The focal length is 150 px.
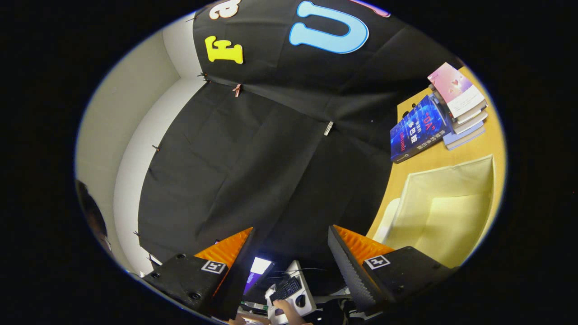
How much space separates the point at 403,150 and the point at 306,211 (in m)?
0.601

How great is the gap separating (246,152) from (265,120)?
27.6cm

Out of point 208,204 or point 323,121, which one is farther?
point 323,121

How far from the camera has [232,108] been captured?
0.915m

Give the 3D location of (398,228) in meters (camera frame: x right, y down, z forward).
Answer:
(0.195, 0.129, 0.202)

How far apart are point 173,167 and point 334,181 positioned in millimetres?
1044

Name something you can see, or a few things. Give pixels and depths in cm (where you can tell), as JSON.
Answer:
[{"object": "lit screen", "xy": [258, 269], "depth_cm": 53.1}, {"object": "keyboard", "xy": [286, 289]}, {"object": "table", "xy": [398, 178], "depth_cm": 43.5}]

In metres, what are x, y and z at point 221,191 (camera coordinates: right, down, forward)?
(-0.399, 0.148, 0.744)

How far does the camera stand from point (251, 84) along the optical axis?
36.68 inches

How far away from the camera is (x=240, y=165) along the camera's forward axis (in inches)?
31.43

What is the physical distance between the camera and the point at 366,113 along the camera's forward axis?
775 mm

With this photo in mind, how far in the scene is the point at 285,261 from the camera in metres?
0.707

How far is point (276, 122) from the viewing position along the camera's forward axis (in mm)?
907

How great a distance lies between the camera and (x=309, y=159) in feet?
2.838

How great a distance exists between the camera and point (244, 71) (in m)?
0.801

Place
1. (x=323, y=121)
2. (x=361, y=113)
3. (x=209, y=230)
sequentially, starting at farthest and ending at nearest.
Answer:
1. (x=323, y=121)
2. (x=361, y=113)
3. (x=209, y=230)

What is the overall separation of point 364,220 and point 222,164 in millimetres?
946

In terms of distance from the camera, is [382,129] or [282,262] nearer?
[282,262]
